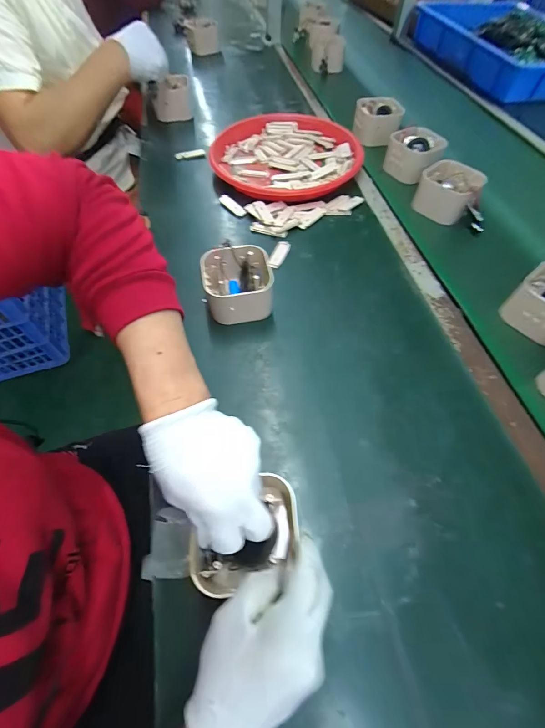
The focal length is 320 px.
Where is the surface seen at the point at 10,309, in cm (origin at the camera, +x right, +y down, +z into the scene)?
(-85.5, -17.7, 104.3)

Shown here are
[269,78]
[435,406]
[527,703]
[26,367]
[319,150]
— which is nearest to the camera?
[527,703]

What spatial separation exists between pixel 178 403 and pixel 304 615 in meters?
0.17

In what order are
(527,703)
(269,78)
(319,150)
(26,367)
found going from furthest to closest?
(26,367) > (269,78) > (319,150) > (527,703)

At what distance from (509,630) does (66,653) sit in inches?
14.80

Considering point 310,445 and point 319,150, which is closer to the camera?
point 310,445

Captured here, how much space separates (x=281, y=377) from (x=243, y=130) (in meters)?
0.59

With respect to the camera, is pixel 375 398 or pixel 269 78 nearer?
pixel 375 398

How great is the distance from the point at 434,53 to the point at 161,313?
1191 millimetres

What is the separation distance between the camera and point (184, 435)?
23.4cm

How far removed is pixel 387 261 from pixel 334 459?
0.33 m

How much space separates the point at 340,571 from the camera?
30.0 centimetres

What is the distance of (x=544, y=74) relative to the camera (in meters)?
0.76

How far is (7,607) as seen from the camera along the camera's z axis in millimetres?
191

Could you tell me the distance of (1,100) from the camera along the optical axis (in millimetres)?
539

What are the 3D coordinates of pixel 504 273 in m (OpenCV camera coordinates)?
(0.388, -0.151, 0.534)

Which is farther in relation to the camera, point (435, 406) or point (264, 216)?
point (264, 216)

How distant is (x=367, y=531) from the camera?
1.035ft

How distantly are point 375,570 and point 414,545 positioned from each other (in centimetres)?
4.5

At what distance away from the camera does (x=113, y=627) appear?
0.36 metres

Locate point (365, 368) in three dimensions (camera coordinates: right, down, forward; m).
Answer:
(0.118, 0.006, 0.402)

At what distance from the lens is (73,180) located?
0.828 feet

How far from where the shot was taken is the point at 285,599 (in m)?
0.22
